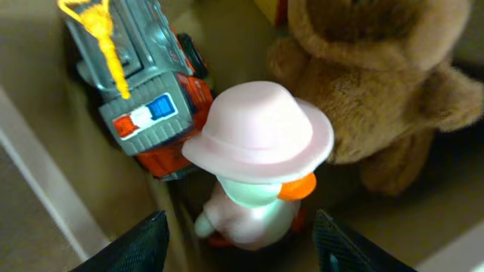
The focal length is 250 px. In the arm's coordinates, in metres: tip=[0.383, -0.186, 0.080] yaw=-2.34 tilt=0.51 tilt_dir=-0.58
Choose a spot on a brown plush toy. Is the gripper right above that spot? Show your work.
Brown plush toy: at (361, 63)
Going straight down, the gripper lands at: (245, 209)
Gap right in the picture ≈ 0.051 m
Gap up in the picture ≈ 0.067 m
Picture right, in the arm's axes = (cos(yaw), sin(yaw)) = (cos(-2.34), sin(-2.34)) = (-0.696, -0.718)
Picture up, in the arm's axes = (-sin(yaw), cos(yaw)) = (0.718, -0.696)
Move = gap right * picture right + gap up * picture up = 0.051 * (-0.696, -0.718) + 0.067 * (0.718, -0.696) = (0.013, -0.083) m
Goal = tip + move = (0.383, -0.186) + (0.013, -0.083) = (0.396, -0.269) m
Distance to move = sqrt(0.013^2 + (-0.083)^2) = 0.084 m
Lined up (within 0.02 m)? 0.084 >= 0.02, so no
